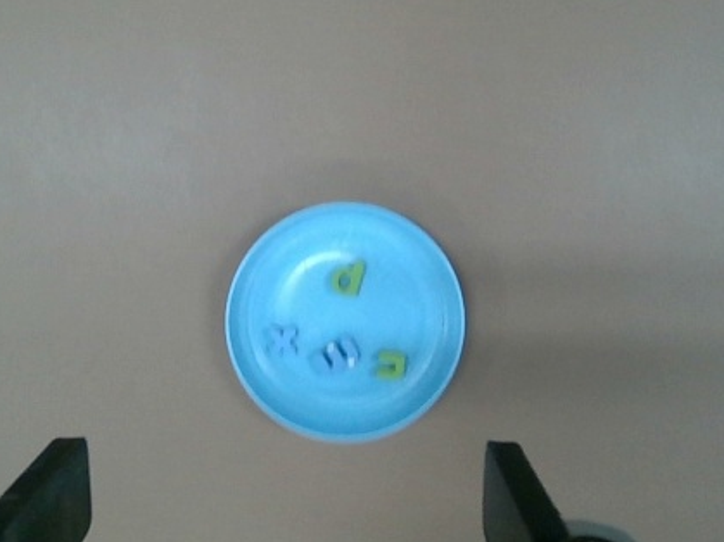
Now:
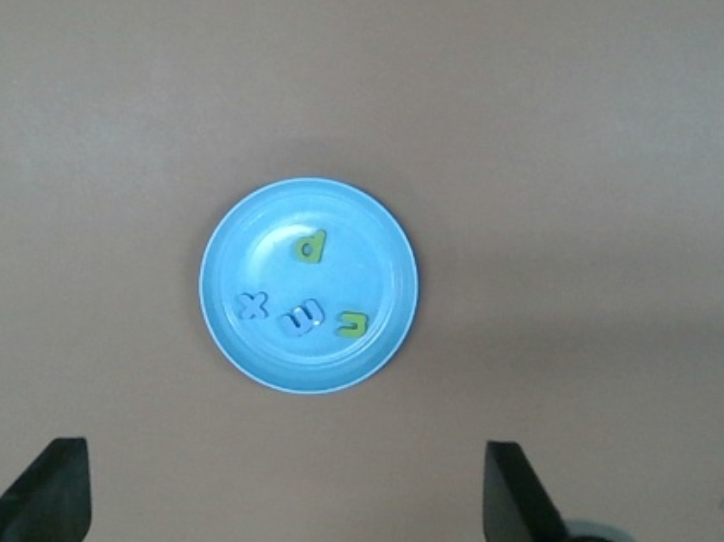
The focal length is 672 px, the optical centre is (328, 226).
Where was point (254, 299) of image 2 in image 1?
[284, 333]
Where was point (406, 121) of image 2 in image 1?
[457, 146]
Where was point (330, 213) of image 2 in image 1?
[371, 242]
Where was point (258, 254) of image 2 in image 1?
[290, 285]
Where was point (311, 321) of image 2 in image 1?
[345, 360]
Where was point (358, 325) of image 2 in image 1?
[396, 365]
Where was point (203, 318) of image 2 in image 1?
[226, 351]
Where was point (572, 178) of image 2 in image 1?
[635, 215]
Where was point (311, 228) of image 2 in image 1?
[349, 259]
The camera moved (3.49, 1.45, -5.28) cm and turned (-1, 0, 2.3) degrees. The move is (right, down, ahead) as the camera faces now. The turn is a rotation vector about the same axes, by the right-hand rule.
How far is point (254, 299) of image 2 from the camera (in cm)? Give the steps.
In image 1: (284, 333)
Lens distortion: small
Without the rotation = (284, 333) rotated by (1, 0, -2.3) degrees = (288, 323)
Disparity in x = 288 - 254 = 34 px
Pixels from centre = 288 - 328 = -40 px
Depth = (focal length * move right - pixels from centre * move ahead) / disparity = (672 * 3.49 - (-40) * (-5.28)) / 34 = (2345.28 - 211.2) / 34 = 2134.08 / 34 = 62.8 cm
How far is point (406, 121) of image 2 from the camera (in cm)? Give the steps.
In image 1: (457, 146)
Lens distortion: small
Without the rotation = (457, 146) rotated by (1, 0, -2.3) degrees = (454, 129)
Disparity in x = 454 - 406 = 48 px
Pixels from centre = 454 - 328 = 126 px
Depth = (focal length * move right - pixels from centre * move ahead) / disparity = (672 * 3.49 - 126 * (-5.28)) / 48 = (2345.28 - (-665.28)) / 48 = 3010.56 / 48 = 62.7 cm
